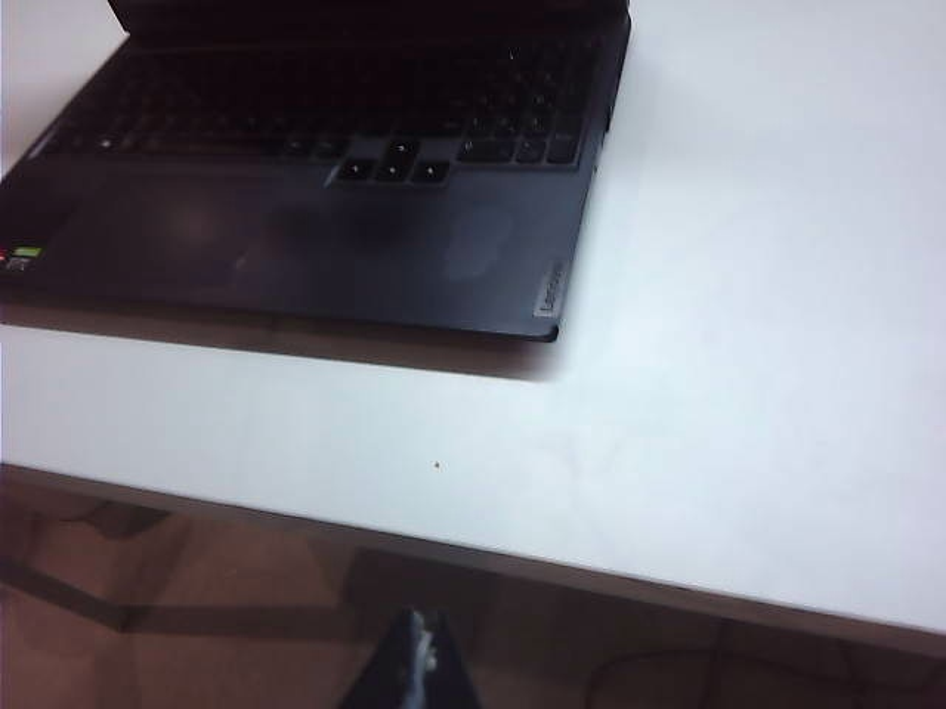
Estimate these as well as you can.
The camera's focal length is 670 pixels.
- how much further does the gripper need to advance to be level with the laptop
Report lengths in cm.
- roughly 29.4 centimeters
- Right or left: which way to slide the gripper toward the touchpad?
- left
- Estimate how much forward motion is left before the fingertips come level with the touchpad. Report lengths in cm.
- roughly 26.9 centimeters
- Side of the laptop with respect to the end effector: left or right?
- left
